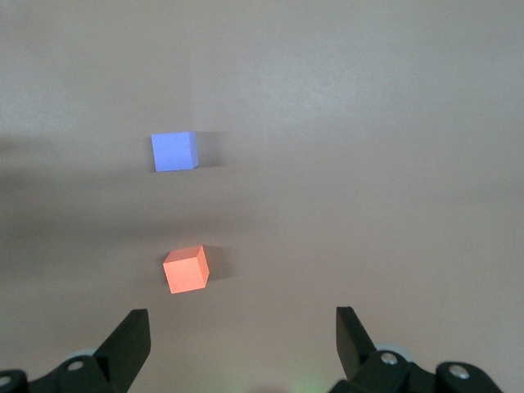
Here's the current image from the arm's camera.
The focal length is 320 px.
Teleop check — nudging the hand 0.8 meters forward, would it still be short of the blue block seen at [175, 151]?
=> no
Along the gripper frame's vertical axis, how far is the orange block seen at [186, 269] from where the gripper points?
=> down: 0.112 meters
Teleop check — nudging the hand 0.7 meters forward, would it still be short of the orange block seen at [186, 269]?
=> no
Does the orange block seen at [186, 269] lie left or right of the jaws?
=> left
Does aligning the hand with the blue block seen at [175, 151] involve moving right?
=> no
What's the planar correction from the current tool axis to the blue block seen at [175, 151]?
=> left: 0.127 meters; up: 0.093 meters
